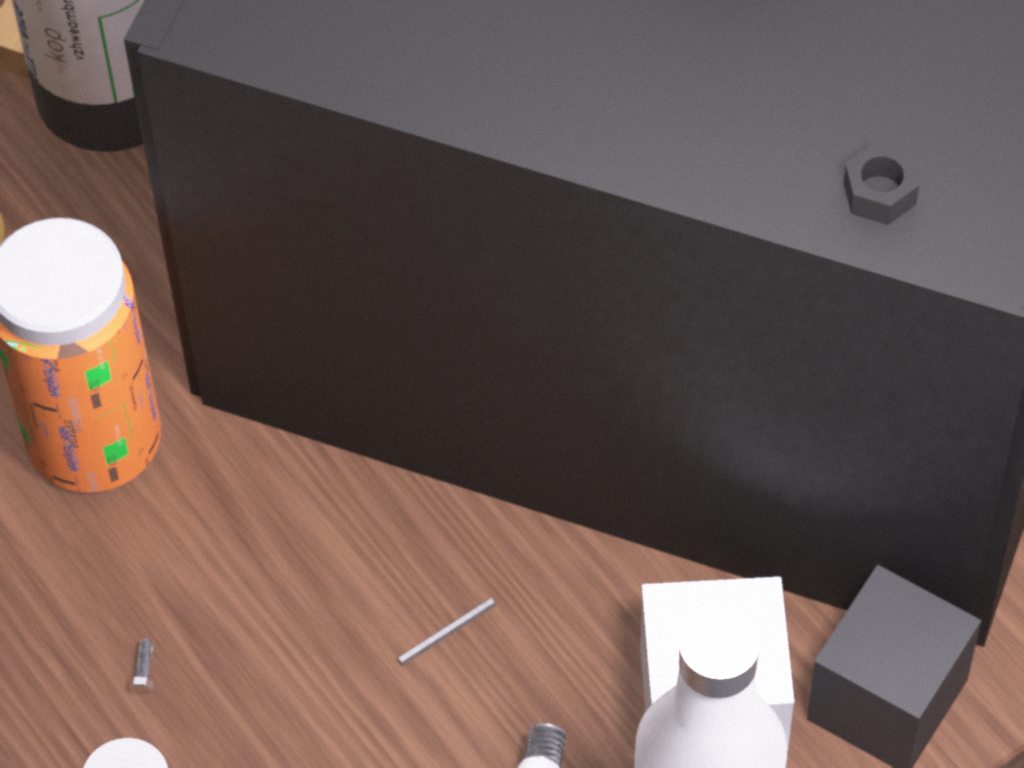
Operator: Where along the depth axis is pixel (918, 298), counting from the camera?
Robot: Around 1.31 m.
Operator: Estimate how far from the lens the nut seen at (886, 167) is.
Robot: 1.32 m from the camera.
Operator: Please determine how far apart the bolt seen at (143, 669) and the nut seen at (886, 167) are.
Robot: About 0.42 m, straight-line.
